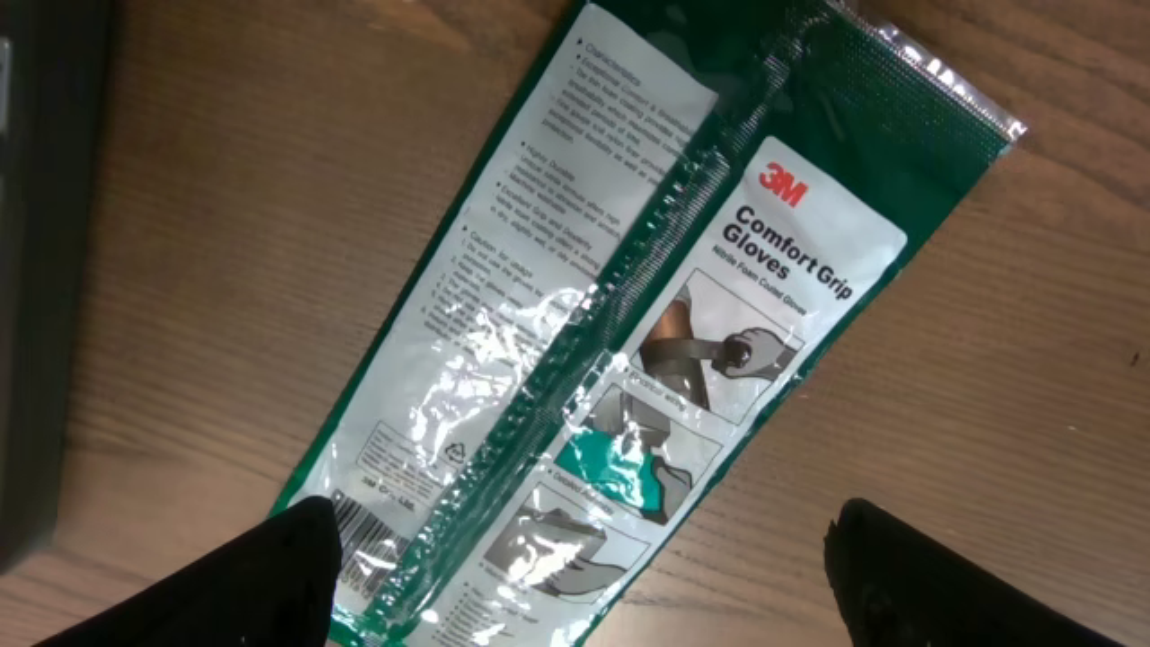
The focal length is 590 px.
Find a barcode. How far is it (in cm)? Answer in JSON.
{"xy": [372, 547], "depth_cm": 22.4}
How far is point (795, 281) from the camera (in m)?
0.189
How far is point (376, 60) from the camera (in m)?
0.189
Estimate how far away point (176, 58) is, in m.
0.191
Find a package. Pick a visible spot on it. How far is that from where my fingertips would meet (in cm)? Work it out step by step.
Where the fingertips would meet: at (573, 531), depth ≈ 9.5 cm
Package: at (741, 146), depth ≈ 17.9 cm
Ahead = object depth - fingertip depth = 17.9 - 9.5 = 8.4 cm
Right of the fingertips ≈ 5.1 cm
Down from the fingertips ≈ -8.9 cm
Straight-line distance = sqrt(ahead^2 + right^2 + down^2) = sqrt(8.4^2 + 5.1^2 + (-8.9)^2) = 13.3 cm
